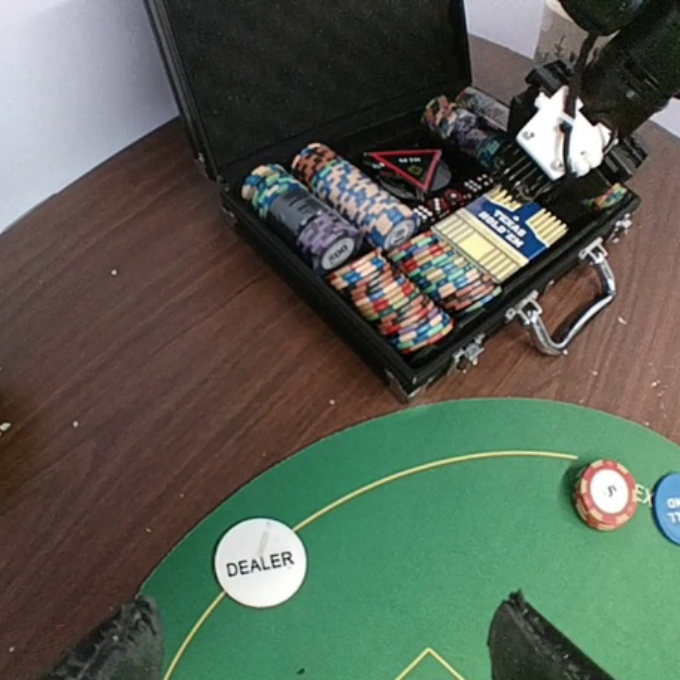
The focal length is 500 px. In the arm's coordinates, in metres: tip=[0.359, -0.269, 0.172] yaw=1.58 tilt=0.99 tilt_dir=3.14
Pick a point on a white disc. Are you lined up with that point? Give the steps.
White disc: pixel (258, 555)
Where the gripper would land if it went straight down: (326, 643)
Gap right in the image ≈ -0.035 m
Gap up in the image ≈ 0.045 m
Image right, in the arm's axes = (cos(yaw), sin(yaw)) = (cos(1.58), sin(1.58)) = (-0.009, 1.000)
Image up, in the arm's axes = (-sin(yaw), cos(yaw)) = (-1.000, -0.009)
Move = gap right * image right + gap up * image up = -0.035 * (-0.009, 1.000) + 0.045 * (-1.000, -0.009) = (-0.045, -0.035) m
Target = tip + move = (0.359, -0.269) + (-0.045, -0.035) = (0.314, -0.304) m
Distance to move = sqrt((-0.045)^2 + (-0.035)^2) = 0.057 m
Lined up (within 0.02 m)? 0.057 >= 0.02, so no
